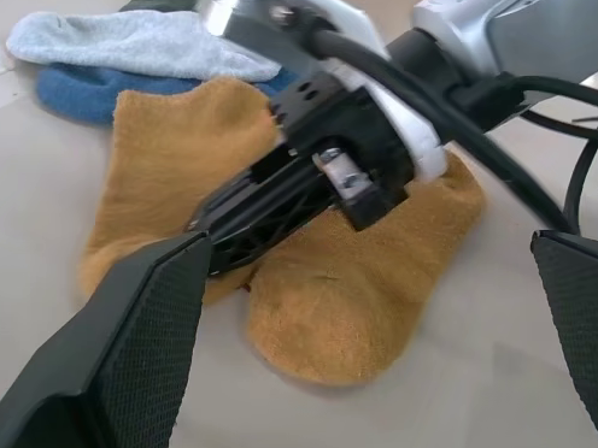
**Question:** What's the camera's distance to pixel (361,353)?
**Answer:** 18cm

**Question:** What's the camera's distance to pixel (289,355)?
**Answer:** 18cm

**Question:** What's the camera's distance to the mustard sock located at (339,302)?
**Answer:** 19cm

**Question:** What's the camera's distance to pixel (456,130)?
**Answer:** 11cm

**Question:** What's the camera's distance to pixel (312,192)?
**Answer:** 18cm

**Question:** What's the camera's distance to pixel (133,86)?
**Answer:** 30cm

